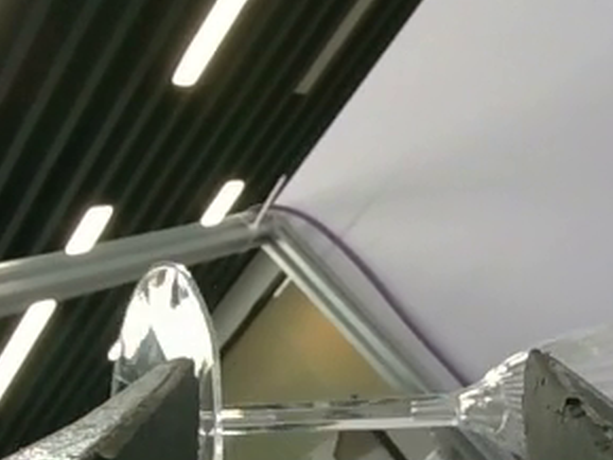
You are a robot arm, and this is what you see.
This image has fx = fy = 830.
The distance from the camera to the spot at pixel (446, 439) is 891 millimeters.
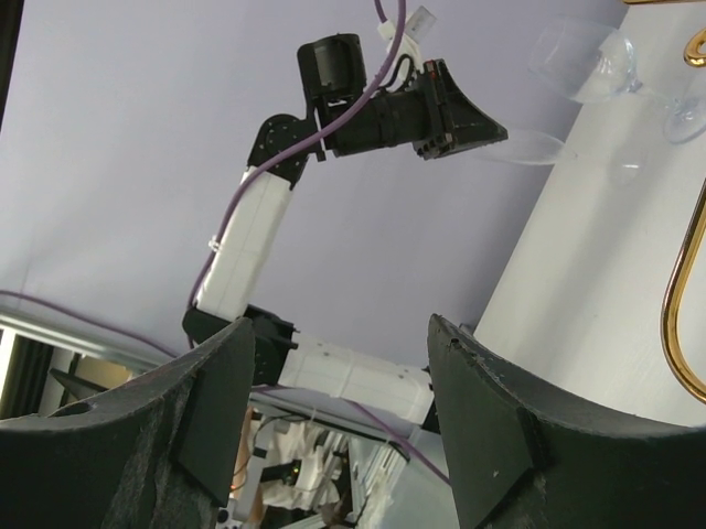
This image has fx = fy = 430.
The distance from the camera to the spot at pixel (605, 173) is 609 millimeters.
